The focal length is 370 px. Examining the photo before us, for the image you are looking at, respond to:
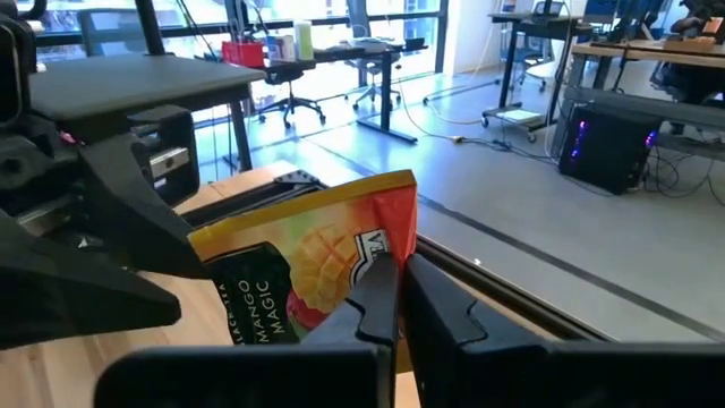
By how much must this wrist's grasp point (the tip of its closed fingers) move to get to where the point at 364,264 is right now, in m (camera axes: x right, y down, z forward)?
(-0.012, 0.000, 0.004)

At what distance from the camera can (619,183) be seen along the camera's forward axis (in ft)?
8.31

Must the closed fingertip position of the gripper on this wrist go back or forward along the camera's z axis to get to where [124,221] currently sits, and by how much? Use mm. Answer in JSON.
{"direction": "forward", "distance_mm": 48}

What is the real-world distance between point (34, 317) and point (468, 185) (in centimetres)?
268.6

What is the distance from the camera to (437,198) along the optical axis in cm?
249.5

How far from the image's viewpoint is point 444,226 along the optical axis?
2.22 meters

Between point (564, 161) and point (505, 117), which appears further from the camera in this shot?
point (505, 117)

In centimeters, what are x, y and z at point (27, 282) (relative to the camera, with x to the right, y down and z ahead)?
(-11.5, 2.6, 12.2)

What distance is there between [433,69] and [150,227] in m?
5.63

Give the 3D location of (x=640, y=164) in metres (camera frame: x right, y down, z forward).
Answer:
(1.823, -0.272, 2.460)

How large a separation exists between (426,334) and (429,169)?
9.436 ft

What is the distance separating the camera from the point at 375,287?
8.1 centimetres

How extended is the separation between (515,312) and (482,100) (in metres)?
4.45

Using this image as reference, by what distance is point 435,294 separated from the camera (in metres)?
0.08

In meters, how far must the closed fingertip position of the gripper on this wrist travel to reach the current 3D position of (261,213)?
0.05

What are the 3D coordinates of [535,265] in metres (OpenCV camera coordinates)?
(0.855, 0.315, 1.903)

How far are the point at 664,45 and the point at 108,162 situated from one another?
122.13 inches

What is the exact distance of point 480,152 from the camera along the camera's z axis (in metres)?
3.19

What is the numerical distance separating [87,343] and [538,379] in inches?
19.26

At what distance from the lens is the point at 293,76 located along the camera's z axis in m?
2.48

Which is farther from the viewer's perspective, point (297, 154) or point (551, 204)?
point (297, 154)

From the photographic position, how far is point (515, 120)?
341.5cm

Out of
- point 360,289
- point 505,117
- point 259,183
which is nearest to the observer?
point 360,289

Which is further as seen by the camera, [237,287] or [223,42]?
[223,42]

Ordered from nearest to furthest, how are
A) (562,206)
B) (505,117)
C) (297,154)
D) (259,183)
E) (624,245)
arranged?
1. (259,183)
2. (624,245)
3. (562,206)
4. (297,154)
5. (505,117)

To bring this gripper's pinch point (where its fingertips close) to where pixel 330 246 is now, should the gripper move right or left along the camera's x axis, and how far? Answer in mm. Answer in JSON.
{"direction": "left", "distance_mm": 23}

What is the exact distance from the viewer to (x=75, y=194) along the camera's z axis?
164 millimetres
